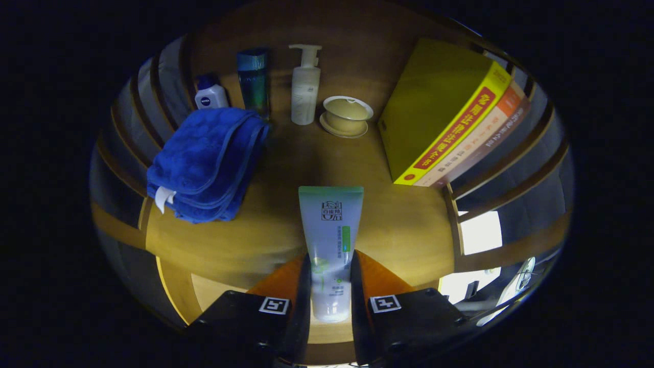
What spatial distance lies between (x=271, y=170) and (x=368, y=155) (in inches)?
6.48

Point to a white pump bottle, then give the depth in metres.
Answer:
(305, 87), 0.214 metres

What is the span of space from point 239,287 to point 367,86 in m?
0.412

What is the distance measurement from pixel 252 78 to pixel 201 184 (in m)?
0.204

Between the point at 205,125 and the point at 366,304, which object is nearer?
the point at 366,304

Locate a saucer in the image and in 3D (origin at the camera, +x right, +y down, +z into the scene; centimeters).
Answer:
(347, 135), at (2.7, -11.3, 28.3)

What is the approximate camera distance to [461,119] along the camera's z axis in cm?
11.8

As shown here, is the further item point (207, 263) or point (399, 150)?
point (399, 150)

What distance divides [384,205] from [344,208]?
140mm

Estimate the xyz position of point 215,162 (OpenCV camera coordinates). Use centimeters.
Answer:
(-12.5, -3.4, 14.7)

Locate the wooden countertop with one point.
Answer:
(286, 153)

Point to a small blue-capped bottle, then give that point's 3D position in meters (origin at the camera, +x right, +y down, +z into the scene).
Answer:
[210,95], at (-0.222, -0.199, 0.193)

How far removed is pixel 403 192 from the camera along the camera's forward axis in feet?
0.833

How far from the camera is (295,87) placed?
0.217 m

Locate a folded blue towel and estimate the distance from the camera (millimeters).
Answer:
[204, 163], 143 millimeters

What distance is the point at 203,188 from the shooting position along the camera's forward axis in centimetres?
13.6

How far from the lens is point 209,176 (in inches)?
5.56

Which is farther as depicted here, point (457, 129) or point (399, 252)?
point (399, 252)

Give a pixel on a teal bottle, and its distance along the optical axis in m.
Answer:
[253,79], 0.188 m

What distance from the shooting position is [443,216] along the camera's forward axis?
0.797 feet

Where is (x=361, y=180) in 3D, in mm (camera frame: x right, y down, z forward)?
(46, -18, 253)

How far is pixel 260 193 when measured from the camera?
217mm

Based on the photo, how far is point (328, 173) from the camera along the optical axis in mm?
250
